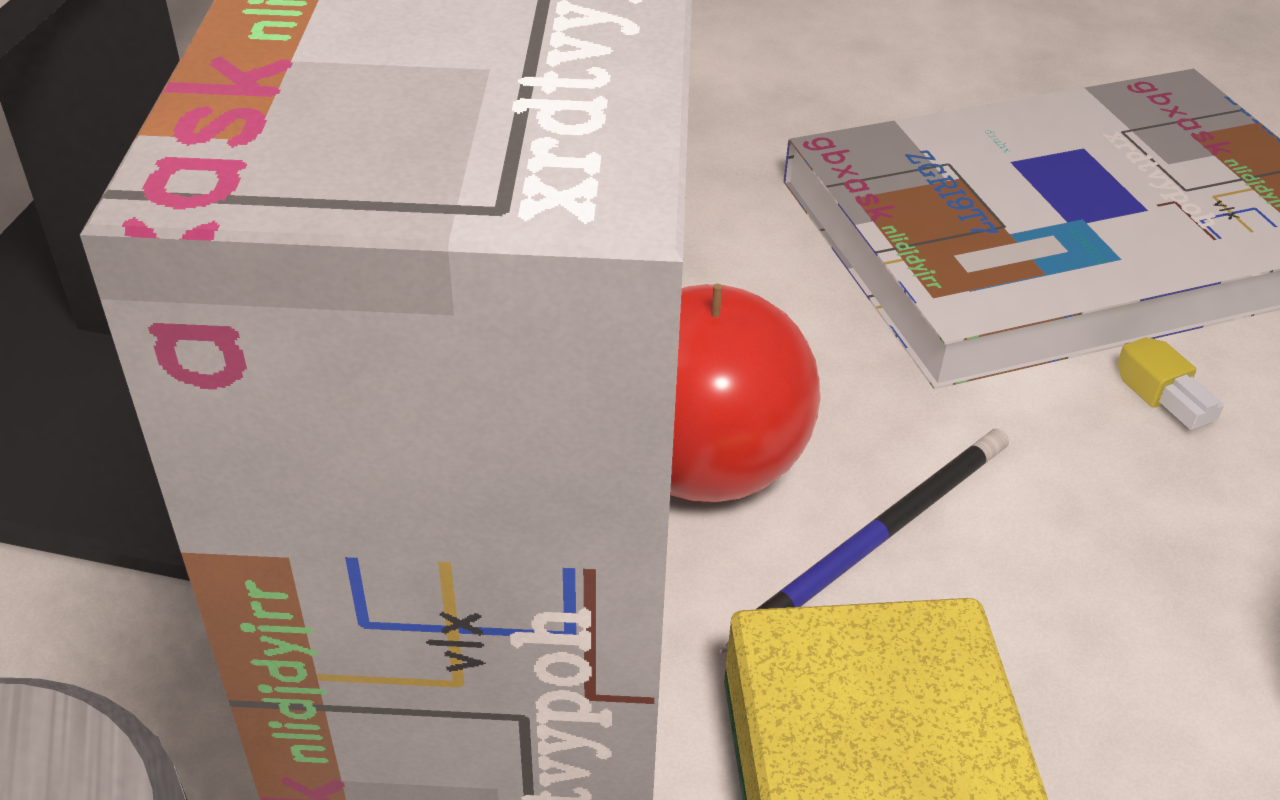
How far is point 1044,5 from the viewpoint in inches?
25.58

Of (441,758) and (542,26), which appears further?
(441,758)

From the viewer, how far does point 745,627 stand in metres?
0.342

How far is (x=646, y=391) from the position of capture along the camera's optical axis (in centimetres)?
14.8

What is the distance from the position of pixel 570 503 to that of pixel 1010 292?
0.328 m

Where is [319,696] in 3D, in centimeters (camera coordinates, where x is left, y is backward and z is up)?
(4.5, -19.0, -4.1)

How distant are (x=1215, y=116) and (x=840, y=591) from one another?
28.3cm

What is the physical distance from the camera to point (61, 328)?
17.67 inches

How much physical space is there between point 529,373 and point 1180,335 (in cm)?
38.4

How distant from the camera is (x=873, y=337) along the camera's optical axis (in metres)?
0.470

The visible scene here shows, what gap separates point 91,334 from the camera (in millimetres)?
447

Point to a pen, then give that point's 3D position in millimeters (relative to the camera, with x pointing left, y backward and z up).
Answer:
(887,524), at (-72, -399, -36)

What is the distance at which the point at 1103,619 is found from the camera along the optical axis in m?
0.384

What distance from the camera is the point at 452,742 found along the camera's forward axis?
7.74 inches

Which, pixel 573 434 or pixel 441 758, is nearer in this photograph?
pixel 573 434

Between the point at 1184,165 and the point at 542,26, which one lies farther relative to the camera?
the point at 1184,165

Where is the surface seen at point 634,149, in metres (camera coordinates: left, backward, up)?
(0.001, -0.149, 0.027)

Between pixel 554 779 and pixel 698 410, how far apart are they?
0.592ft
